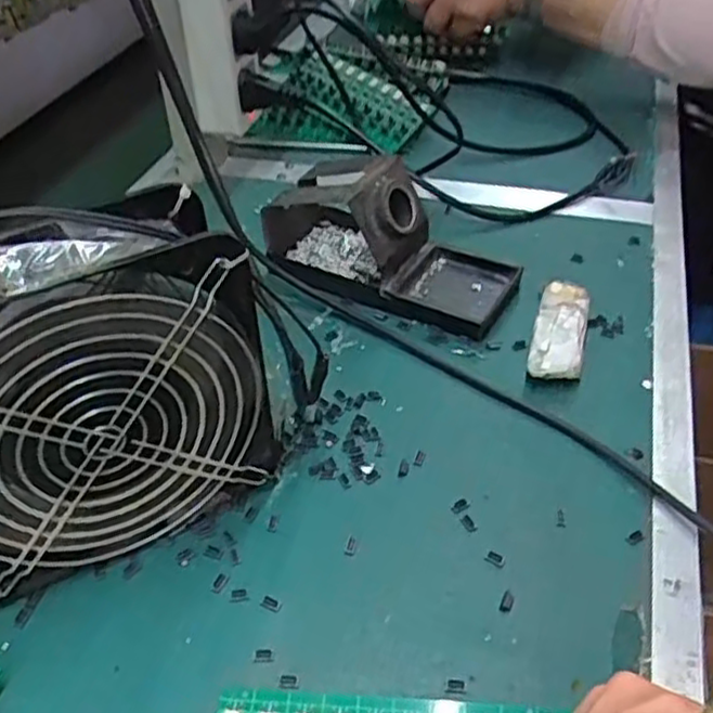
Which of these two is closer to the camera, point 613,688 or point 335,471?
point 613,688

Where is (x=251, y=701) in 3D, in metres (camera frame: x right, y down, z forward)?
(-0.042, 0.138, 0.306)

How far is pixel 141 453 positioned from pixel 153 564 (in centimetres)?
6.2

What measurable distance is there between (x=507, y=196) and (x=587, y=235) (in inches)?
3.00

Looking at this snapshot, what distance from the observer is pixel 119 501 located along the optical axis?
13.31 inches

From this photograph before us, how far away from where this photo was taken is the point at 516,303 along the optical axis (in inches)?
19.19

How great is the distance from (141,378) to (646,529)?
24.0 cm

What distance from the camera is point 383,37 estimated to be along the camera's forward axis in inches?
31.37

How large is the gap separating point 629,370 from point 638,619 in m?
0.16

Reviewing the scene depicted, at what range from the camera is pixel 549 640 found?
12.60 inches

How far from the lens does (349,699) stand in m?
0.30

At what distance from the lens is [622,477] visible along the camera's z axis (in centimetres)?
38.2

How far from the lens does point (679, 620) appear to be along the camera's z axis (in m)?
0.32

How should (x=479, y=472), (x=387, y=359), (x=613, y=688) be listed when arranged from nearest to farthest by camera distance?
(x=613, y=688)
(x=479, y=472)
(x=387, y=359)

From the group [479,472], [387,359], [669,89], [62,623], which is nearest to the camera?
[62,623]

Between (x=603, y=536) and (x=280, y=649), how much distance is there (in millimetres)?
158

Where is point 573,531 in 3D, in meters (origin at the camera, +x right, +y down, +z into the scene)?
(0.104, 0.084, 0.364)

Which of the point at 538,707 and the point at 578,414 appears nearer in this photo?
the point at 538,707

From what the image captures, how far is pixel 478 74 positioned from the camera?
2.434ft

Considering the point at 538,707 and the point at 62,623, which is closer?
the point at 538,707

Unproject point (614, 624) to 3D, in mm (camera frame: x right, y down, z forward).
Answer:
(110, 115, 326)

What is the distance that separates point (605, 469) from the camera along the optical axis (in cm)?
38.6

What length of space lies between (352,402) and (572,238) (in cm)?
22.5
